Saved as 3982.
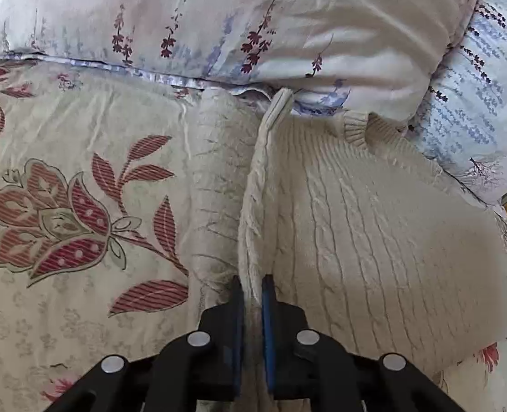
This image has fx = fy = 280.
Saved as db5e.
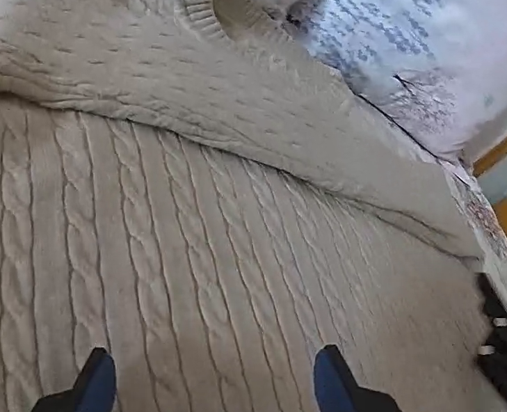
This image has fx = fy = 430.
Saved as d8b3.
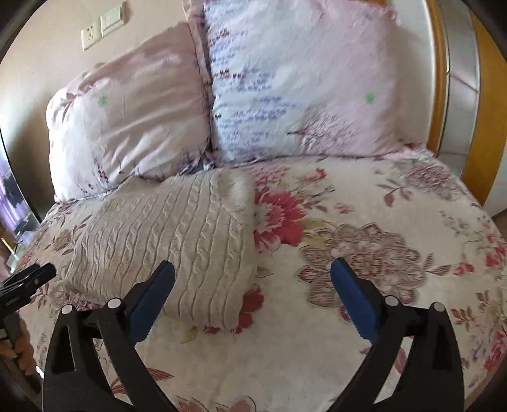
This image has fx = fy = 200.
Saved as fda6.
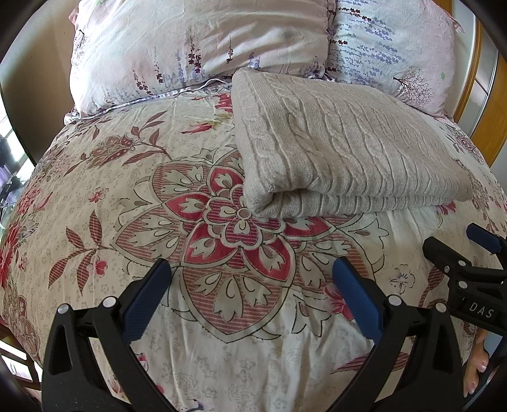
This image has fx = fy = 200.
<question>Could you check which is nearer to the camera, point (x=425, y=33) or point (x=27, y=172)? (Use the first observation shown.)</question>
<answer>point (x=27, y=172)</answer>
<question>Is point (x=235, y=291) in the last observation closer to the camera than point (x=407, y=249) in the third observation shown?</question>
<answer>Yes</answer>
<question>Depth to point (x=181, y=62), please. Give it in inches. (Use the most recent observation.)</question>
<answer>8.9</answer>
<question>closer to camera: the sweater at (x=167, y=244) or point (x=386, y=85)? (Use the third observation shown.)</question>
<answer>sweater at (x=167, y=244)</answer>
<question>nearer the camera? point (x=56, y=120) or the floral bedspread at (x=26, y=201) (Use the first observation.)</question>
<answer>floral bedspread at (x=26, y=201)</answer>
